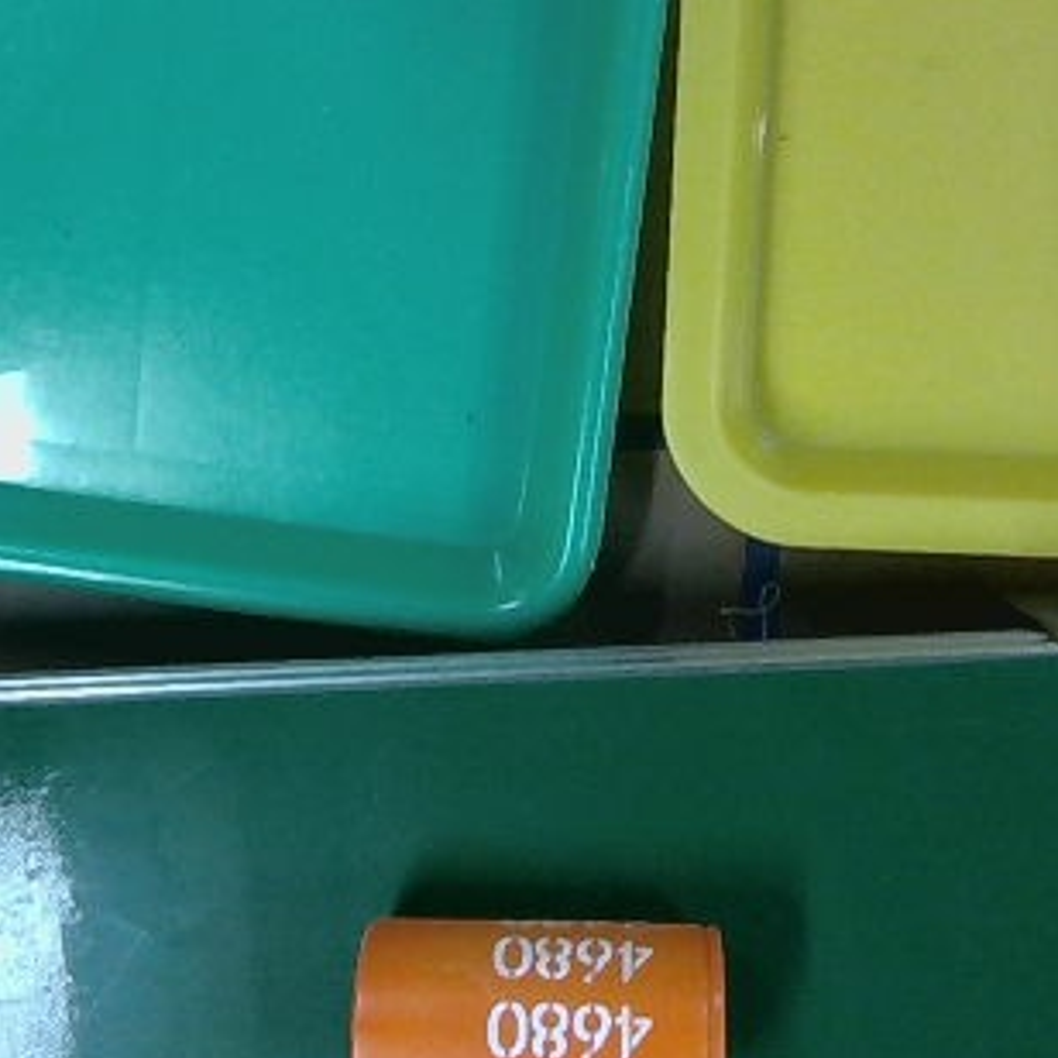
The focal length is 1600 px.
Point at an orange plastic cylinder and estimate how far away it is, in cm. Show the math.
Position in the image: (510, 1028)
Edges: (352, 1024), (722, 1031)
Span in pixels = sqrt((722 - 352)^2 + (1031 - 1024)^2) = 370 px
Real span: about 8.0 cm
Depth = focal length * real span / span in pixels = 1600 * 8.0 / 370 = 34.6 cm
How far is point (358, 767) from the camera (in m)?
0.370
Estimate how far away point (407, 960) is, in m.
0.351
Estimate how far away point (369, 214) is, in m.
0.417
